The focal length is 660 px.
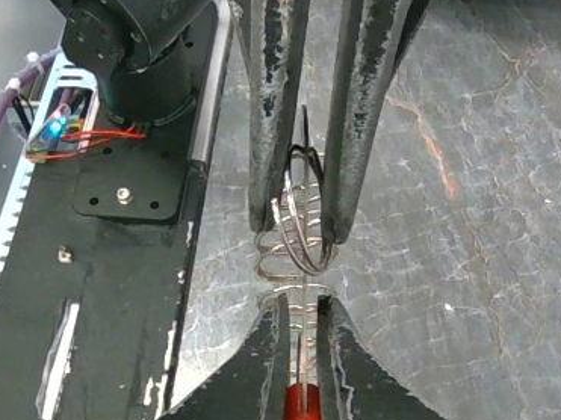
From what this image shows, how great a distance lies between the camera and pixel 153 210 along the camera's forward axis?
0.42 metres

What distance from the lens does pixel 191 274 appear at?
0.41 metres

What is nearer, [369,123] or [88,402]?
[369,123]

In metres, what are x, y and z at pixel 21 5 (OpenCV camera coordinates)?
(-0.204, -0.162, 0.535)

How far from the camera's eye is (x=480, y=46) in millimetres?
500

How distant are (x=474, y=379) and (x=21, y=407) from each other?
25.8 cm

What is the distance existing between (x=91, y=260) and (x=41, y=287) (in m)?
0.03

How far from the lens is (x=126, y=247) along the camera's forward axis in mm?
420

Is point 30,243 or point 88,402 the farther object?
point 30,243

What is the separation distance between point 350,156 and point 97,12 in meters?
0.28

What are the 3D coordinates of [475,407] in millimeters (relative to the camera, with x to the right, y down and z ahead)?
(111, 113, 363)

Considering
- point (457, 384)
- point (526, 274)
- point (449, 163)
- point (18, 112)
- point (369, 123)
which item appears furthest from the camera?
point (18, 112)

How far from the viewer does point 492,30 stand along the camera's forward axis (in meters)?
0.51

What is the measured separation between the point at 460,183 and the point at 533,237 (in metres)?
0.06

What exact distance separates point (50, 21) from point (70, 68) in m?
0.05

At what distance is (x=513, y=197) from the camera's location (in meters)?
0.43

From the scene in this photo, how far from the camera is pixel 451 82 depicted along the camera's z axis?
1.585 ft

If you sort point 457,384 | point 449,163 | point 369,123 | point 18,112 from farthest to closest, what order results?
point 18,112
point 449,163
point 457,384
point 369,123

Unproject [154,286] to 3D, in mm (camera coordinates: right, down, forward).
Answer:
(-77, 48, 407)

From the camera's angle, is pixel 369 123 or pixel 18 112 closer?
pixel 369 123

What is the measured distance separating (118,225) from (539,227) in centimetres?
27.3

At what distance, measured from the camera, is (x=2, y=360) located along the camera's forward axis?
38.4 centimetres

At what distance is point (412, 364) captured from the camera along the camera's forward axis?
14.83 inches
